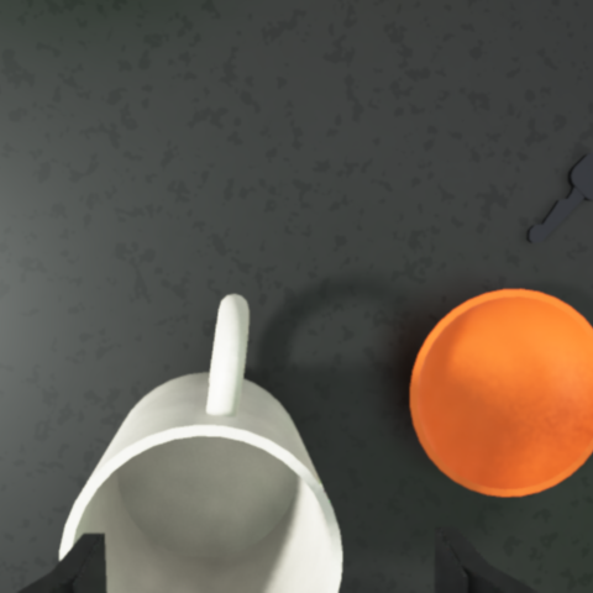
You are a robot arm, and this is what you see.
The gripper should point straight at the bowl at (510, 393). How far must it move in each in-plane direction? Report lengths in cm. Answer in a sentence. Shift 10.7 cm to the right and 0.9 cm up.
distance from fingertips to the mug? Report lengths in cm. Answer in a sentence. It measures 12.6 cm.
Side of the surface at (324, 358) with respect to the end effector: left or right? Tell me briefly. Right.
